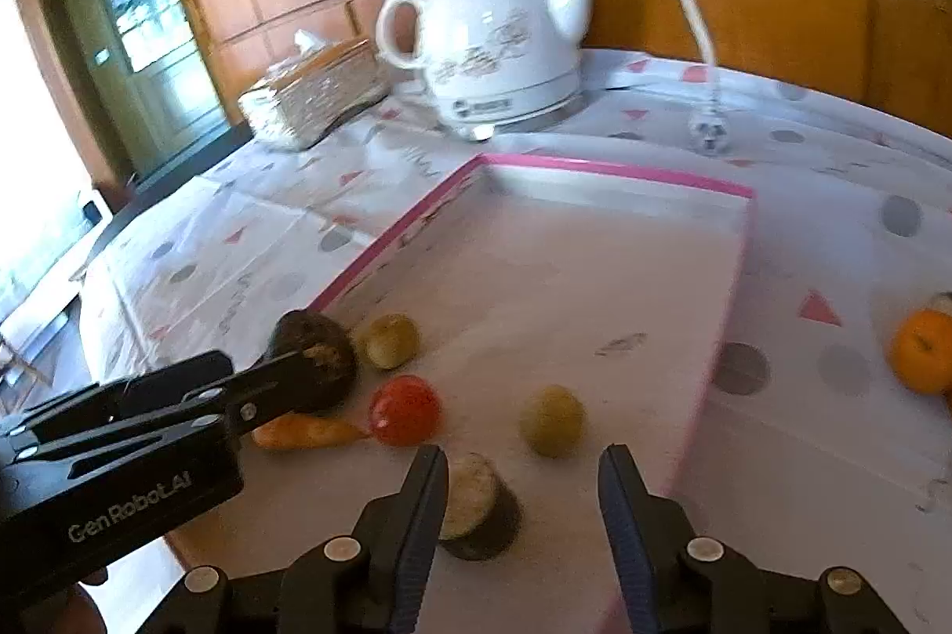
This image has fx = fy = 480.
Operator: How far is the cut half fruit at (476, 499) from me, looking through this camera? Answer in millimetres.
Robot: 148 mm
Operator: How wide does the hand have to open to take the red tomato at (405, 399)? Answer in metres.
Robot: 0.03 m
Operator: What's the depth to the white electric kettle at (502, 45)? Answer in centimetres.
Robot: 35 cm
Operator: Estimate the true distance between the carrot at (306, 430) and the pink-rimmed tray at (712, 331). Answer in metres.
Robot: 0.19 m
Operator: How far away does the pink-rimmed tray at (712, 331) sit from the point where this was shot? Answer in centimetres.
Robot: 21 cm
